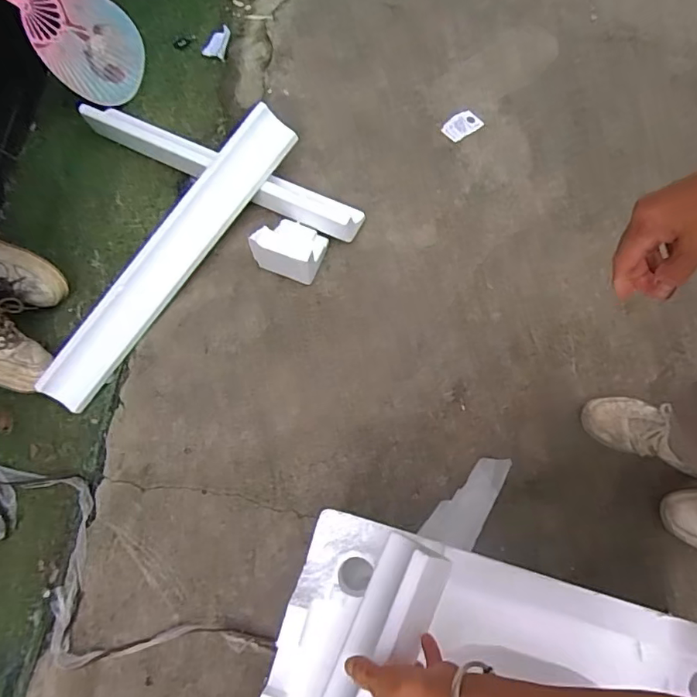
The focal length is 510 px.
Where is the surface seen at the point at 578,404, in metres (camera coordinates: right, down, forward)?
(0.424, 0.103, 0.941)

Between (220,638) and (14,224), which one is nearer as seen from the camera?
(220,638)

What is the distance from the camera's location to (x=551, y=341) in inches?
38.91

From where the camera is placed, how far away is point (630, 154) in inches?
42.75

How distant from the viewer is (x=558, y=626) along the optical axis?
653 millimetres

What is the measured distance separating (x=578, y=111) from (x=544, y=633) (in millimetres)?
1056

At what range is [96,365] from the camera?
982 mm

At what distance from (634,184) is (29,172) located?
130.7cm

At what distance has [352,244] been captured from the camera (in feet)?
3.406

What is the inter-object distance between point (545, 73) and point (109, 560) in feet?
4.507

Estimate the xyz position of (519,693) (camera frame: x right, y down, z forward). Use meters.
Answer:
(0.115, 0.232, 0.344)

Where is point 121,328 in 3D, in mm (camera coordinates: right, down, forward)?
(-438, -38, 988)

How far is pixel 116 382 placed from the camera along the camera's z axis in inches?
38.69

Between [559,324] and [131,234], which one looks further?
[131,234]

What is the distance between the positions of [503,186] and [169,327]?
74.7 centimetres

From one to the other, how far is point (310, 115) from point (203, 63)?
31.0cm

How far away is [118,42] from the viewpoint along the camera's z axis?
1.160 meters

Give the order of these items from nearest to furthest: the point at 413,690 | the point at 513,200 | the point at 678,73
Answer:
1. the point at 413,690
2. the point at 513,200
3. the point at 678,73

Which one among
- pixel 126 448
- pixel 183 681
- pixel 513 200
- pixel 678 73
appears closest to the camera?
pixel 183 681

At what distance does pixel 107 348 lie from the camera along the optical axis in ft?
3.231

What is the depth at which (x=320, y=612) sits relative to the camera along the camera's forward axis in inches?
25.18

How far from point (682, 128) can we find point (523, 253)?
468 mm

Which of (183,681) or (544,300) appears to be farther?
(544,300)
